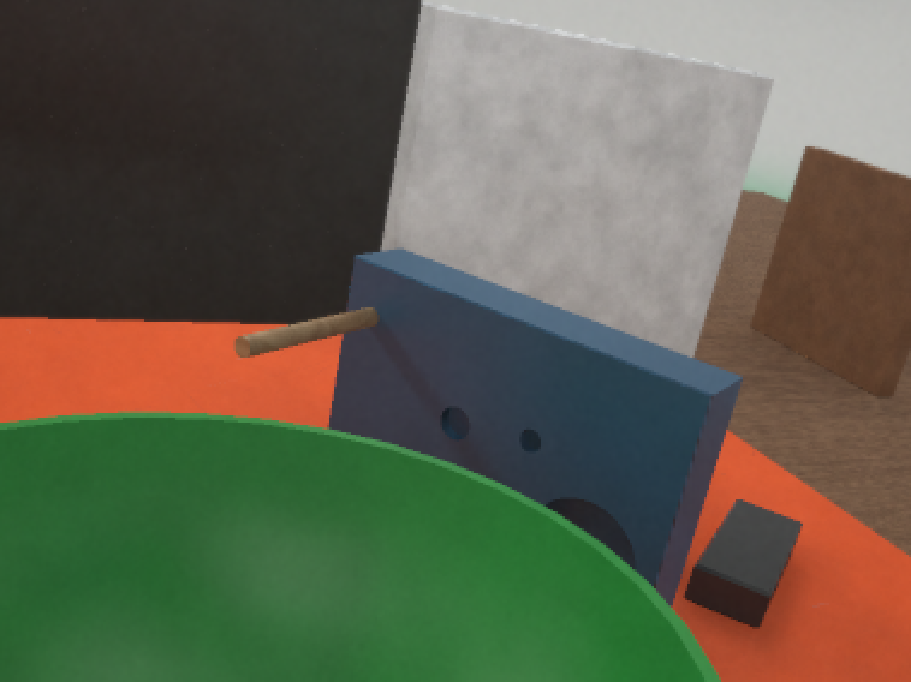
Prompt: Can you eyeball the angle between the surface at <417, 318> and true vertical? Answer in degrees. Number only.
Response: 0

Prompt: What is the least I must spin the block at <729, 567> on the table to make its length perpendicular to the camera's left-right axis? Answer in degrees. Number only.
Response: 24

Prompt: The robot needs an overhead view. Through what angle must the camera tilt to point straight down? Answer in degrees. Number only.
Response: 71

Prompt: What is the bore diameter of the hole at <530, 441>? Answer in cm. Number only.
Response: 0.6

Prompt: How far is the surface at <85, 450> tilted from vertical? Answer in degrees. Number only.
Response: 12

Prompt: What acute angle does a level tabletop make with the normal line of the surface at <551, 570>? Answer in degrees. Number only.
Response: 13

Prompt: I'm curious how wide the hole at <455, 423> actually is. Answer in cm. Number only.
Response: 0.9

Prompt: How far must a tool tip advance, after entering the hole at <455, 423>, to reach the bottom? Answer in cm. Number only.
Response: 0.4

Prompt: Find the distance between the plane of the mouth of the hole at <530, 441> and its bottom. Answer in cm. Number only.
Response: 0.3

